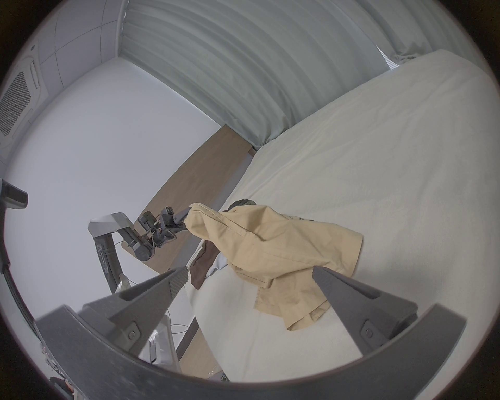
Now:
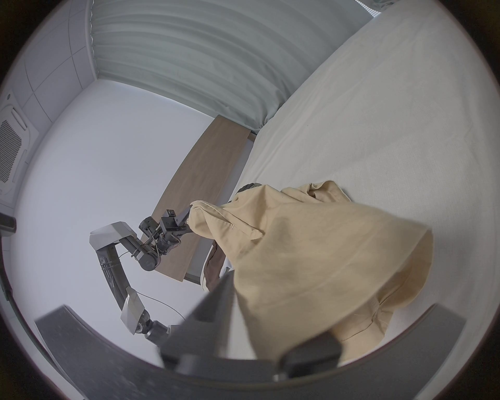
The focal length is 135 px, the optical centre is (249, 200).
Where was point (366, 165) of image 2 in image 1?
[335, 213]
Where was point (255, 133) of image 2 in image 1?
[255, 149]
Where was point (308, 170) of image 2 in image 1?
[296, 204]
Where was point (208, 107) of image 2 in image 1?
[217, 115]
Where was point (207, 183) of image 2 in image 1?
[203, 188]
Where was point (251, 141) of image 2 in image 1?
[251, 156]
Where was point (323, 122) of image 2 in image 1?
[315, 167]
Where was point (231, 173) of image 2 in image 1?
[227, 182]
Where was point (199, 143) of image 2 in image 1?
[203, 148]
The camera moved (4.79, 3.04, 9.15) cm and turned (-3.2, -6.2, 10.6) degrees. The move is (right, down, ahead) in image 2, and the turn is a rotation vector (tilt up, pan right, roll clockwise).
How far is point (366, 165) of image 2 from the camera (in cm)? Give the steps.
In image 1: (335, 213)
Lens distortion: too large to triangulate
Estimated depth ≈ 16.6 cm
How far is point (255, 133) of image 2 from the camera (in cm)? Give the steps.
In image 1: (255, 149)
Lens distortion: small
With the camera's turn undone = (255, 149) rotated by (3.2, 6.2, -10.6) degrees = (259, 138)
Parallax in y = 138 - 133 = 5 px, too small to triangulate
Estimated depth ≈ 135.2 cm
